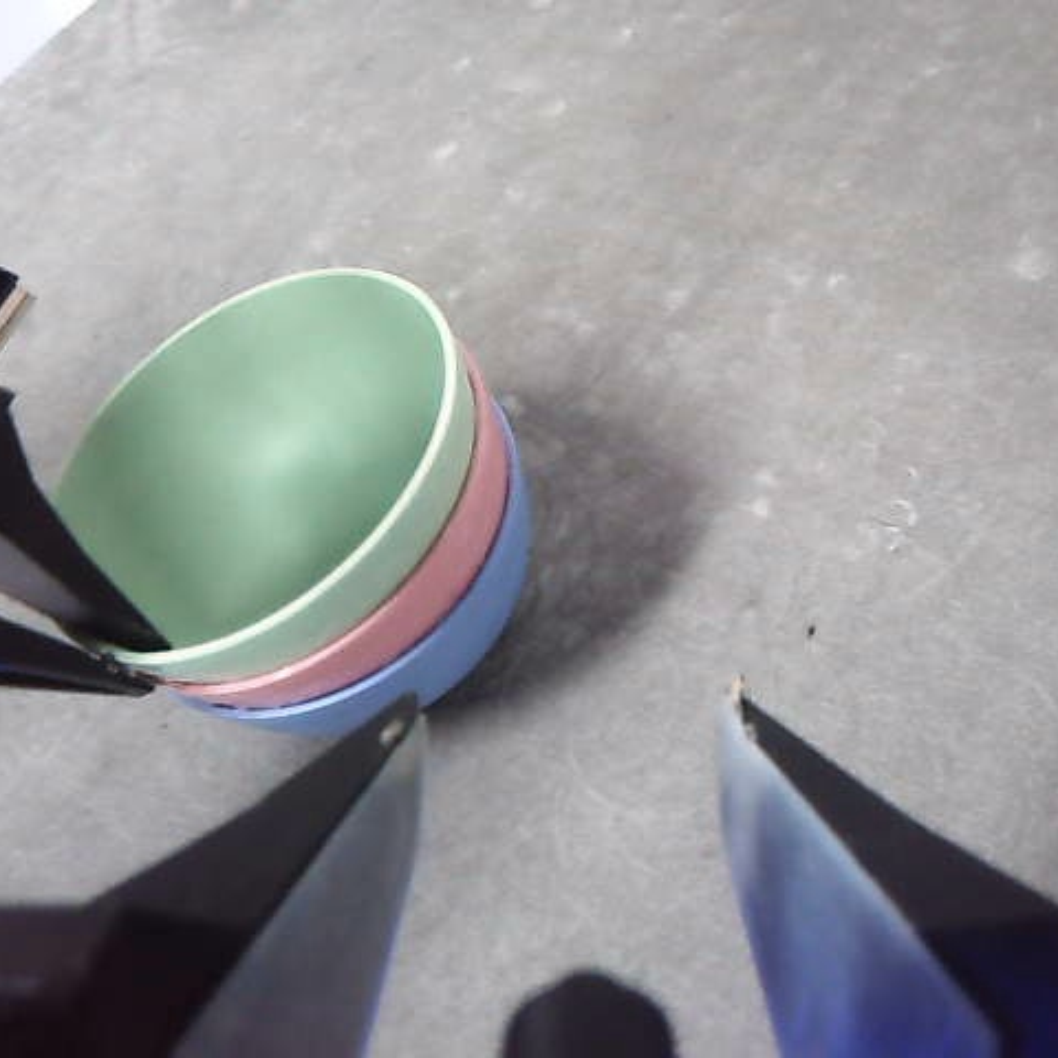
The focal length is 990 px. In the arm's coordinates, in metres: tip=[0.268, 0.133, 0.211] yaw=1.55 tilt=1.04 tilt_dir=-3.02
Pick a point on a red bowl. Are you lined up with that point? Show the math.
Red bowl: pixel (483, 514)
Where the gripper would land, going straight down: (722, 1024)
Offset right in the picture ≈ -0.053 m
Offset up in the picture ≈ 0.126 m
Picture right, in the arm's axes = (cos(yaw), sin(yaw)) = (cos(1.55), sin(1.55)) = (0.021, 1.000)
Picture up, in the arm's axes = (-sin(yaw), cos(yaw)) = (-1.000, 0.021)
Move = offset right × picture right + offset up × picture up = -0.053 × (0.021, 1.000) + 0.126 × (-1.000, 0.021) = (-0.127, -0.050) m
New position = tip + move = (0.268, 0.133) + (-0.127, -0.050) = (0.141, 0.083) m
Length of the move = √((-0.127)² + (-0.050)²) = 0.136 m
Lined up (within 0.02 m)? 0.136 ≥ 0.02, so no
